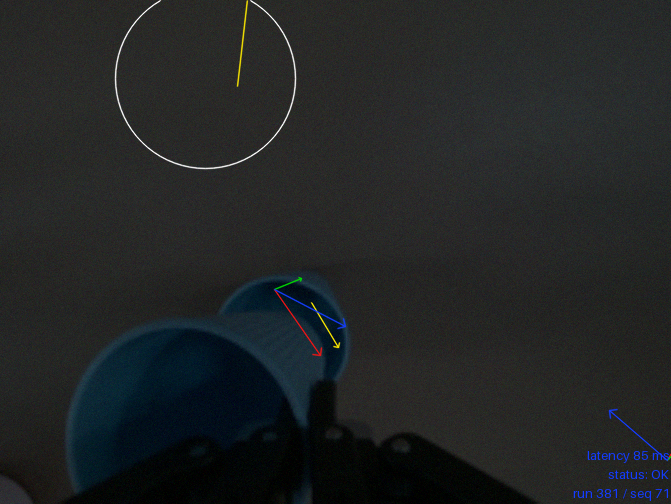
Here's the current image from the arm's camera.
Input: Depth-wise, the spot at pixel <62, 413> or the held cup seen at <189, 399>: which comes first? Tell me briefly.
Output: The held cup seen at <189, 399> is closer.
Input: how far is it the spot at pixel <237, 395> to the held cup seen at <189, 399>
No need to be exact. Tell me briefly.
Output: Roughly 3 cm.
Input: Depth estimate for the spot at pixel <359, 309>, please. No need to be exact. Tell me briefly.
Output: The spot at pixel <359, 309> sits about 35 cm away.
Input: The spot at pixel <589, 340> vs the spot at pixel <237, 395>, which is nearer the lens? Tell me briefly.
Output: The spot at pixel <237, 395> is nearer.
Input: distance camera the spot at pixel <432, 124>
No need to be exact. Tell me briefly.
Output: Approximately 33 cm.
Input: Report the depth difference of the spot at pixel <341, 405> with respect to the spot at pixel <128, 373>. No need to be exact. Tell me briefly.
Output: Around 21 cm deeper.
